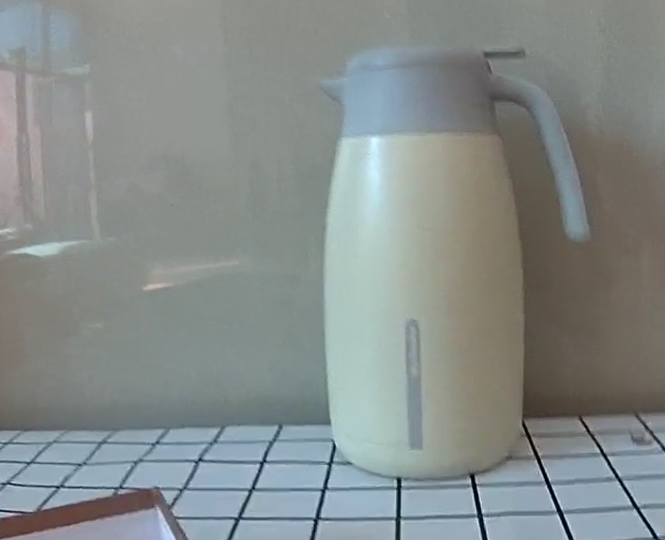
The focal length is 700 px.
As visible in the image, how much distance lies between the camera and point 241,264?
0.567 metres

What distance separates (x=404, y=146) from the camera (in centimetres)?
41.6

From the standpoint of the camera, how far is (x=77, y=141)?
573 millimetres

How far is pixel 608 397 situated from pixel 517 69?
277 millimetres

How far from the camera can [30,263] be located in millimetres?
589

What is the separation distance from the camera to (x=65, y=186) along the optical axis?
579 millimetres

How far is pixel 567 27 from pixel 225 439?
0.420 m

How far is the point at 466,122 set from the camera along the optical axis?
41.9 centimetres

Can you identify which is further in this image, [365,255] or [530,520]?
[365,255]

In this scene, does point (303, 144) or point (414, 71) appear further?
point (303, 144)

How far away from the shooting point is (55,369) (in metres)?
0.595

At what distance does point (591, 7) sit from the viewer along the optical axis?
0.513 m

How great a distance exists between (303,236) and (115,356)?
0.194 meters

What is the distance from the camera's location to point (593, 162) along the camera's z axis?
20.75 inches

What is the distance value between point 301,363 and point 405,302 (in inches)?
6.99

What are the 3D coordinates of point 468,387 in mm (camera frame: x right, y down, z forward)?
(83, 72, 422)

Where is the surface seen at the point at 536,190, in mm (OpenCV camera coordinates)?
(156, -65, 532)

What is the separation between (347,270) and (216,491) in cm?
16.5

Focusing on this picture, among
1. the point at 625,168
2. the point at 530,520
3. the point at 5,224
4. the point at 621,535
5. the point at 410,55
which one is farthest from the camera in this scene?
the point at 5,224

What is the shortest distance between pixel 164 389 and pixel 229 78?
26.4 centimetres

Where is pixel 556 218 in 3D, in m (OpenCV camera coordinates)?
(0.174, -0.044, 0.533)

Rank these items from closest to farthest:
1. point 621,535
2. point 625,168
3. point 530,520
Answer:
point 621,535 → point 530,520 → point 625,168

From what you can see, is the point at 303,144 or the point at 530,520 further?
the point at 303,144
